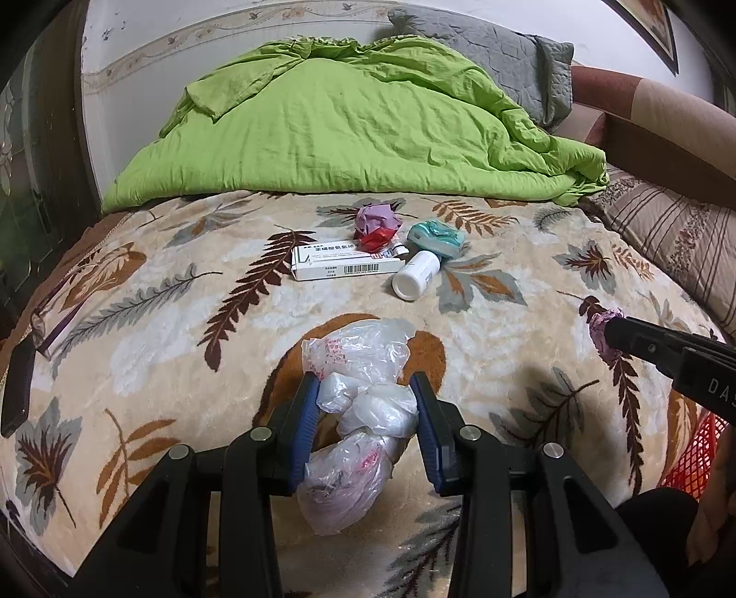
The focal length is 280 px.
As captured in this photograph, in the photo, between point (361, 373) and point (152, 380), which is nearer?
point (361, 373)

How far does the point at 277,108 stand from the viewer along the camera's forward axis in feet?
1.518

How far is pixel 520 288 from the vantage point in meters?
0.280

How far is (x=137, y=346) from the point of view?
0.632 ft

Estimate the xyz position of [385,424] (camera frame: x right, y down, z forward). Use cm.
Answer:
(0.7, 4.1, 9.3)

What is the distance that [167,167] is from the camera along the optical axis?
0.422 m

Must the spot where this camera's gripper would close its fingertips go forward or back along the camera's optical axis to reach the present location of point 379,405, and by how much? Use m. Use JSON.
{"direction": "back", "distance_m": 0.034}

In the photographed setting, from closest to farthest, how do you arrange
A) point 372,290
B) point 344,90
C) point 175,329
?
point 175,329 < point 372,290 < point 344,90

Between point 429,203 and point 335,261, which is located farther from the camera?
point 429,203

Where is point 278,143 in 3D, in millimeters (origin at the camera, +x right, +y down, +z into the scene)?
(-169, -316, 465)

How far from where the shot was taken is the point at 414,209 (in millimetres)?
433

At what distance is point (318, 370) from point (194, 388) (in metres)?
0.120

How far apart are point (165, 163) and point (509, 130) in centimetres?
82.3

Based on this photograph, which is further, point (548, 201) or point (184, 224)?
point (548, 201)

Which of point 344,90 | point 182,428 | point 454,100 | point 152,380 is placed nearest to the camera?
point 182,428

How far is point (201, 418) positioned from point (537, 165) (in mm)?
765

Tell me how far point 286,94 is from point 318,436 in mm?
640

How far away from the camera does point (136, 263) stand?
0.297m

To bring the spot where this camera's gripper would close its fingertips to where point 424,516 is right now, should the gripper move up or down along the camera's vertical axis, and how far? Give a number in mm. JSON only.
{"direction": "down", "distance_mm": 77}

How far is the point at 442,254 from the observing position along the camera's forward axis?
11.14 inches

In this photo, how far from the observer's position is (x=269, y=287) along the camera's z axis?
26.9cm

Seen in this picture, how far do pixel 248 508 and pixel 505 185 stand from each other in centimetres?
63.8

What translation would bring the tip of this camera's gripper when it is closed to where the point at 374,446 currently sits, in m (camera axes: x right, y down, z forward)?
(0.003, 0.014, -0.041)

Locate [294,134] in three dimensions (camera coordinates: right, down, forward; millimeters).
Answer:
(-140, -337, 468)

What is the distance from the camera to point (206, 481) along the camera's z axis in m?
0.061

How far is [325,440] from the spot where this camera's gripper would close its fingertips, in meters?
0.054

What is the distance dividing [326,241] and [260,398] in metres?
0.224
